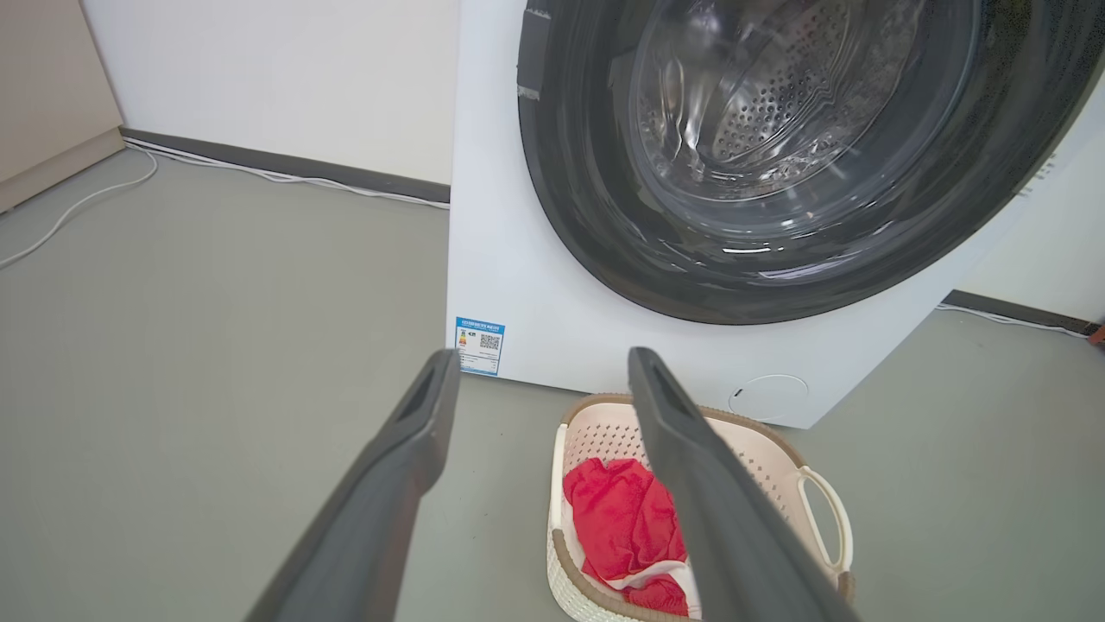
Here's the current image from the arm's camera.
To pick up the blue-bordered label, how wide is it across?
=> It measures about 69 millimeters.
